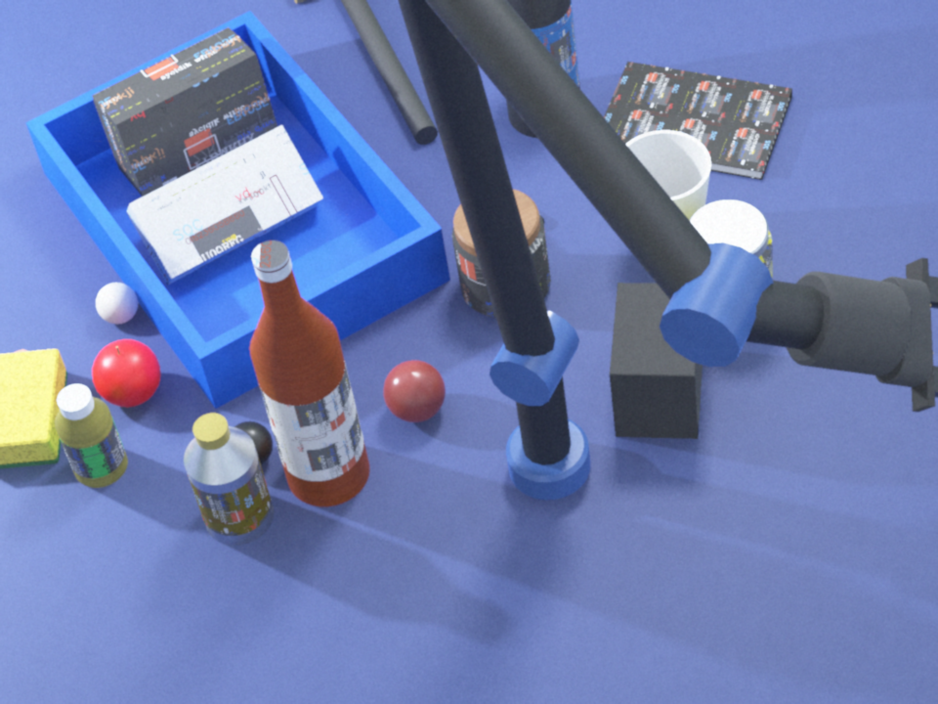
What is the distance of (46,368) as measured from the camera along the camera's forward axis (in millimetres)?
2141

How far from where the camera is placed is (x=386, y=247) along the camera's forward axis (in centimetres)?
213.8

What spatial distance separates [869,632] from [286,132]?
2.700 feet

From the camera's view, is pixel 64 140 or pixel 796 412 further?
pixel 64 140

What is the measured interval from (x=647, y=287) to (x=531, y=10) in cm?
31.1

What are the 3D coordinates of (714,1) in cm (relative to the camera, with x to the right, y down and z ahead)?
(25.9, -36.9, 240.6)

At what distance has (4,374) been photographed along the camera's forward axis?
2142 mm

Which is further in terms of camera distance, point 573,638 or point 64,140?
point 64,140

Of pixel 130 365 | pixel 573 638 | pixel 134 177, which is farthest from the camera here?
pixel 134 177

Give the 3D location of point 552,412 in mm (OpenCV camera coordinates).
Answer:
(71, 51, 1955)

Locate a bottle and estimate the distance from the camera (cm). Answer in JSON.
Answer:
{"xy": [306, 388], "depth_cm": 191.9}

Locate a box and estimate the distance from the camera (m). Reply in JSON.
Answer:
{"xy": [650, 371], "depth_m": 1.990}

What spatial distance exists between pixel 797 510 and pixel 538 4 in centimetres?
54.6

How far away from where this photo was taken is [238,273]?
2.23 metres

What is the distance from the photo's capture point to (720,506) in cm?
200.4

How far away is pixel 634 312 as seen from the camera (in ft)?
6.67

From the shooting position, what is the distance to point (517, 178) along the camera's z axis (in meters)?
2.28

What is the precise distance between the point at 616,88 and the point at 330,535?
0.59 metres

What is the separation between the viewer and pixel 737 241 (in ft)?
6.74
